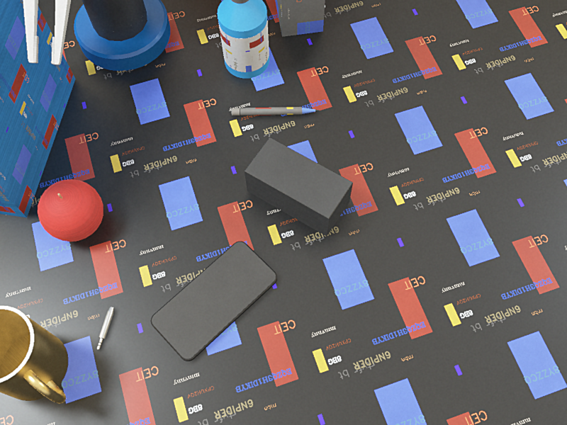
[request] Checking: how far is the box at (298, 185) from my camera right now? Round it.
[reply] 79 cm
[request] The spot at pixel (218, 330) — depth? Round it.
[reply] 77 cm
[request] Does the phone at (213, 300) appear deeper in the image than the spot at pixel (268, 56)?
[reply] No
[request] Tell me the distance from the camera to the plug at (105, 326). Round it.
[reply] 77 cm
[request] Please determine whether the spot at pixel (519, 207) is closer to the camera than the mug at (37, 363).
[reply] No
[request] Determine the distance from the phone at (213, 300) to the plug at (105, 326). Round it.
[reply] 13 cm
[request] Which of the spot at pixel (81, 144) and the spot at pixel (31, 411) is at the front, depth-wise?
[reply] The spot at pixel (31, 411)
